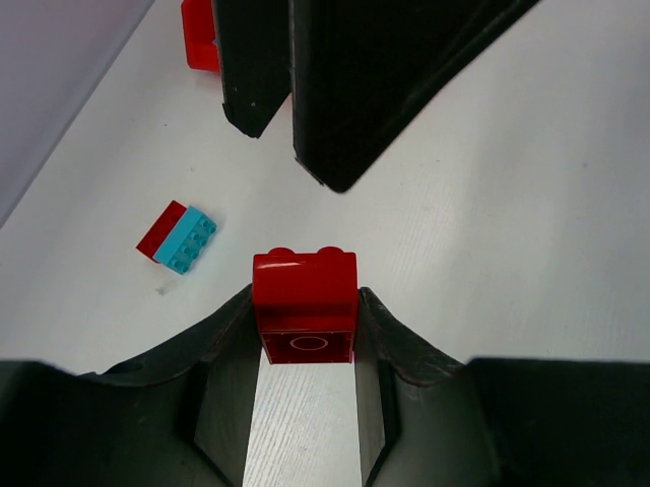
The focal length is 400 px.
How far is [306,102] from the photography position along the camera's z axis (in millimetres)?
69

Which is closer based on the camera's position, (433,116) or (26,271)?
(433,116)

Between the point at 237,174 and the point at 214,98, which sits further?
the point at 214,98

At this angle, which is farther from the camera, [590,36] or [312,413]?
[590,36]

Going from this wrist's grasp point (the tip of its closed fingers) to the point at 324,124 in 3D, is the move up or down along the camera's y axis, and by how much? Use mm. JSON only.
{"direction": "up", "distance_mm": 39}

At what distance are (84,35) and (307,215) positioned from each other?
438mm

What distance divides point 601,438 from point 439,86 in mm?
60

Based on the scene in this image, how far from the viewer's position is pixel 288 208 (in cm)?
40.7

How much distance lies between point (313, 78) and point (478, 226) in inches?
12.82

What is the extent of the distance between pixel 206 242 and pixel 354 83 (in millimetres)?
365

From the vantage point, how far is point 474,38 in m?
0.068

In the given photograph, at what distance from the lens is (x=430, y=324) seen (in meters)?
0.337

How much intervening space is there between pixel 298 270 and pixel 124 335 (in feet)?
1.136

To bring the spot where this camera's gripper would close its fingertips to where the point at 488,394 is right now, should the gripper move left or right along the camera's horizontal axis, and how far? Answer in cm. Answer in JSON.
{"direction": "right", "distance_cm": 2.0}

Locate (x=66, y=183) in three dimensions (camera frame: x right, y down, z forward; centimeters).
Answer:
(-31.7, -8.3, 48.9)

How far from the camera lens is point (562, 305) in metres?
0.320

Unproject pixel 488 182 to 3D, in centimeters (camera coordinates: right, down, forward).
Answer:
(15.7, -6.4, 37.1)

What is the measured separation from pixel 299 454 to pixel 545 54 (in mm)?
455

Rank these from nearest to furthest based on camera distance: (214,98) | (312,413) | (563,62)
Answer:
1. (312,413)
2. (563,62)
3. (214,98)

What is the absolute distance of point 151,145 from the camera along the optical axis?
1.577 ft

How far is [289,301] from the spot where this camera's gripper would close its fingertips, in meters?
0.032

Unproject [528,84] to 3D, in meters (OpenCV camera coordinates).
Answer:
(0.211, -0.168, 0.399)

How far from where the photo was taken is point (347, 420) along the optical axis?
32.3cm

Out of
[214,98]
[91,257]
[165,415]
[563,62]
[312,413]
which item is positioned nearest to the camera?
[165,415]

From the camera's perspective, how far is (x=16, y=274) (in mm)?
454

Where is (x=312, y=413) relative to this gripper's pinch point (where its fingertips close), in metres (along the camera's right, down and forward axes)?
(-0.002, 0.120, 0.181)

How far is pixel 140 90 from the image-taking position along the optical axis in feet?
1.707
